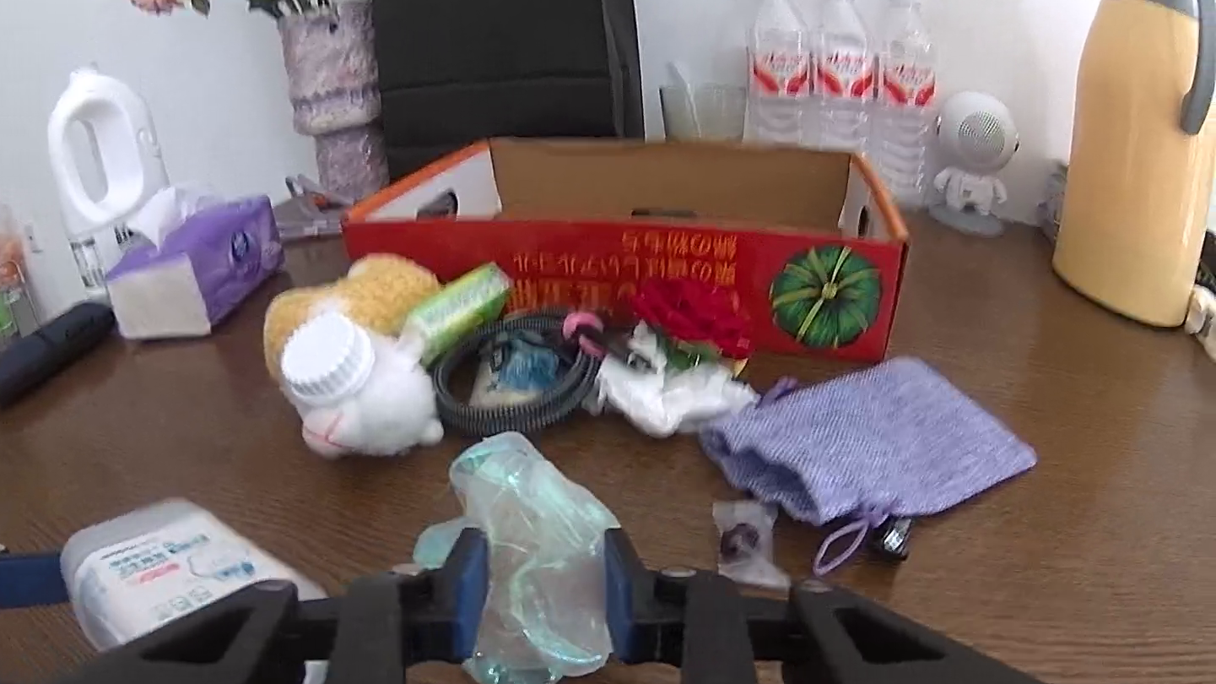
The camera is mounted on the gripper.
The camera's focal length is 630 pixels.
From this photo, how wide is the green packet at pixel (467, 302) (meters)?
0.026m
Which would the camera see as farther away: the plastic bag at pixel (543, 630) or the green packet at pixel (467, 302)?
the green packet
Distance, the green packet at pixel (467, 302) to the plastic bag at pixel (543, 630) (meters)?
0.209m
